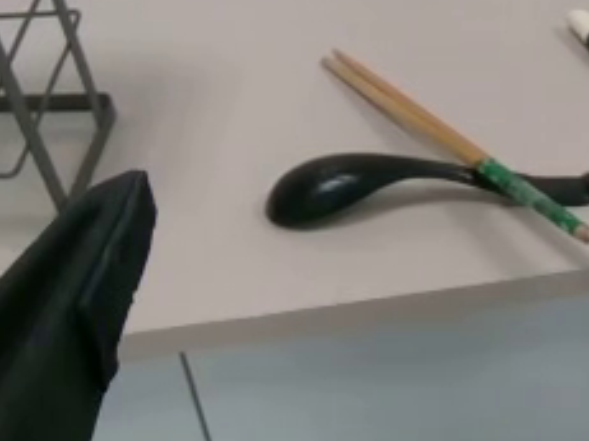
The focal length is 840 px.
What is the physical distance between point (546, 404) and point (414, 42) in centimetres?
24.5

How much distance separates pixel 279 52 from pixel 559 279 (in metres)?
0.256

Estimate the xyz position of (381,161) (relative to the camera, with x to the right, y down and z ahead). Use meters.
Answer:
(0.043, -0.028, 0.404)

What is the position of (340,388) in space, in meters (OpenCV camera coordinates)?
(0.025, 0.086, 0.427)

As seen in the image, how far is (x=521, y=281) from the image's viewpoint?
14.66 inches

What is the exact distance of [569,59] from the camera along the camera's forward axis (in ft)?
1.678

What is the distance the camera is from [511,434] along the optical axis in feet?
1.552

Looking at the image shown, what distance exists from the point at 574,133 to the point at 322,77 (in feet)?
0.521

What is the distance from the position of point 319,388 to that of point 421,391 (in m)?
0.055

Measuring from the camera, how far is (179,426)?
43.9cm

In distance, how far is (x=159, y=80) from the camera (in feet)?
1.756

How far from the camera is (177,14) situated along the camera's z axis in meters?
0.601

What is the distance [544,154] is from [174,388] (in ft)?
0.741

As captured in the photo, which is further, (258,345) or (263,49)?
(263,49)

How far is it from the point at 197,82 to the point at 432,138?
15.6 centimetres

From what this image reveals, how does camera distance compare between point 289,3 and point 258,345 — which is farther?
point 289,3

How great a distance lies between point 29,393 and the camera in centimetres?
9.2

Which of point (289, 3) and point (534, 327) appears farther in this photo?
point (289, 3)

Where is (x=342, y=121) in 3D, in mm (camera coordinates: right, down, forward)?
(29, -56, 482)

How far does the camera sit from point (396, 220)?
0.410 metres

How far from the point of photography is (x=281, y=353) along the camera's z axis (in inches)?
15.92
